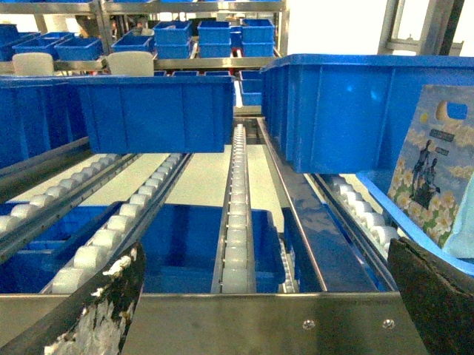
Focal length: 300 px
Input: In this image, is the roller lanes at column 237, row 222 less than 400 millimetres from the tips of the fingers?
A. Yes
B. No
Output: A.
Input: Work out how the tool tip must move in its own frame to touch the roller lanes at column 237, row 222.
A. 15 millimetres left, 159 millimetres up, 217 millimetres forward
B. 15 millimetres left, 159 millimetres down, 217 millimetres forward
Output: B.
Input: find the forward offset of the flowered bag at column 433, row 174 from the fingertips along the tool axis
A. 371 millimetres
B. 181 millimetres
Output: B.
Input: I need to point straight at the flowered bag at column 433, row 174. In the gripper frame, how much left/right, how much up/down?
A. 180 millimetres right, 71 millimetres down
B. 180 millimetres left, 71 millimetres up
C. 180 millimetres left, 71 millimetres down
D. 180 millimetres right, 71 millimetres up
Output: A.
